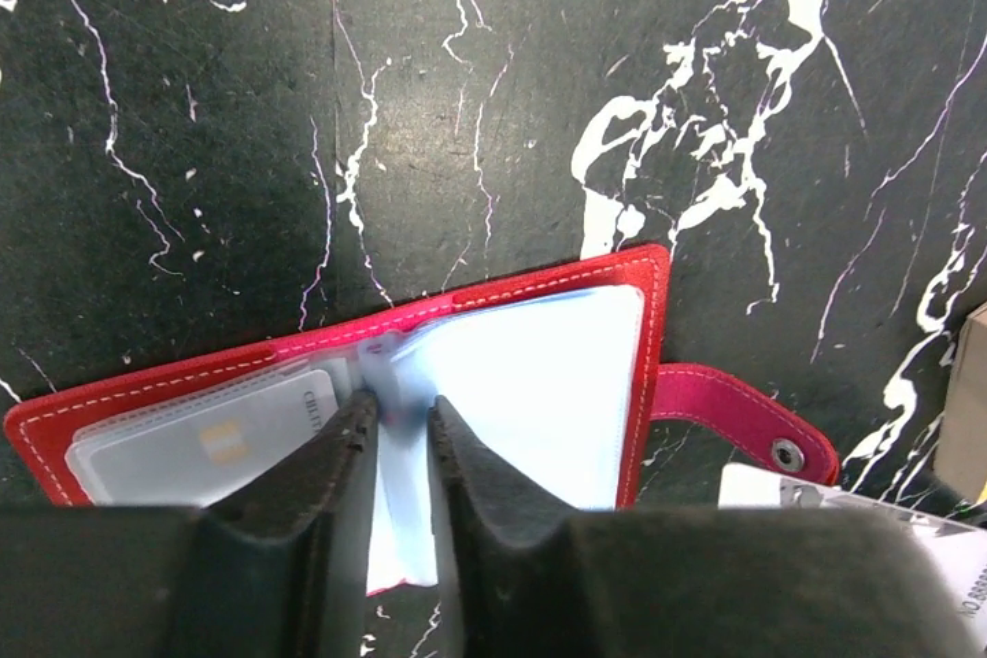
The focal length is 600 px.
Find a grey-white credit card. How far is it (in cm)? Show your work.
Position in the image: (178, 458)
Edge pixels: (83, 486), (336, 409)
Size in the image = sqrt((336 - 83)**2 + (486 - 409)**2) = 264 px
Real size ~ 5.9 cm
Distance = focal length * real size / size in the image = 600 * 5.9 / 264 = 13.4 cm
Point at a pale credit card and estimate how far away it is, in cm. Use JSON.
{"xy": [963, 547], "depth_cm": 11.4}
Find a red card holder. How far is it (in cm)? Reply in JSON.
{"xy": [683, 391], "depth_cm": 17.3}
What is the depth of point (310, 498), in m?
0.083
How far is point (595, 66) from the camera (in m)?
0.121
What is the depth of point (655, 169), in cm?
13.8
